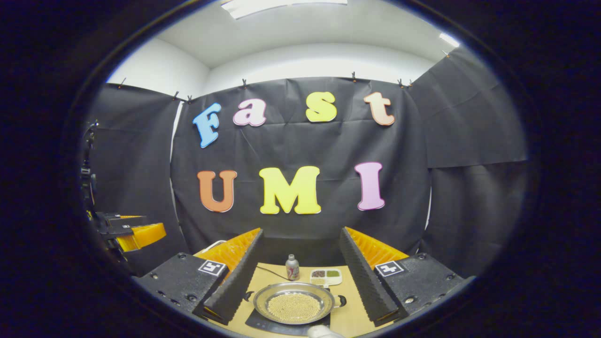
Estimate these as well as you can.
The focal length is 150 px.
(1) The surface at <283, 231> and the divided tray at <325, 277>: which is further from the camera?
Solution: The more distant is the surface at <283, 231>.
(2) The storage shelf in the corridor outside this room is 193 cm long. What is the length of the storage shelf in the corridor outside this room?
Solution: The storage shelf in the corridor is 193 cm long.
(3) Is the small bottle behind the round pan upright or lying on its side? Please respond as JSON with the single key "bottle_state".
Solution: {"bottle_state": "upright"}
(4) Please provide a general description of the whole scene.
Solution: A fisheye view shows a workspace enclosed by black cloth, on which large colourful letters spell "Fast UMI". Below, two gripper fingers with orange surfaces and black-and-white markers frame a wooden table. On the table are a round metal pan with two handles, a small bottle and a small white tray with compartments.
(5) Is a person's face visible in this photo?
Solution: No, there is no person's face visible in the photo.
